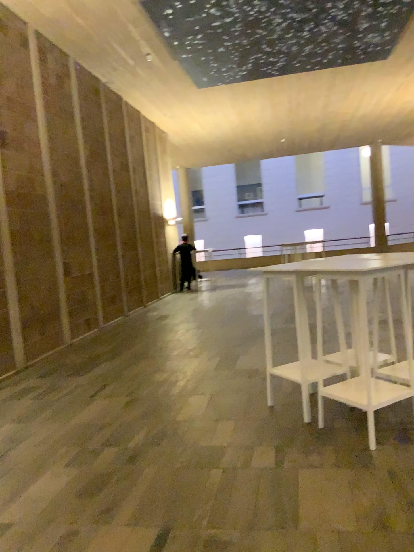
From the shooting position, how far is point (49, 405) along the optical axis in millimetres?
4375

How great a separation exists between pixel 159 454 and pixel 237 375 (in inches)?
68.9

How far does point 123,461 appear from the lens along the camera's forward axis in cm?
309

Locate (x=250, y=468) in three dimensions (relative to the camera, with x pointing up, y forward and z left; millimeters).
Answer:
(-1235, 2859, -275)

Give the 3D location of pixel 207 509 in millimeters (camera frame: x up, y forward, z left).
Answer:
(-1283, 2461, -5)

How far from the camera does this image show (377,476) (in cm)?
262

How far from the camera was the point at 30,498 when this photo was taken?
274cm

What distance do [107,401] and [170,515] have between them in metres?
2.06

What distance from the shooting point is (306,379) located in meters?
3.50

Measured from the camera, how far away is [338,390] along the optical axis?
130 inches

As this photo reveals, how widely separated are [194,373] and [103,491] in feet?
7.56

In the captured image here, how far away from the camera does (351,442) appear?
309 cm

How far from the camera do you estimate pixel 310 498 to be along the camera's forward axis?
246 centimetres

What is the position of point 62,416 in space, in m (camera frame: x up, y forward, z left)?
(-1.30, 4.06, 1.27)

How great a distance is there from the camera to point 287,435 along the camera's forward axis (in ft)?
10.8
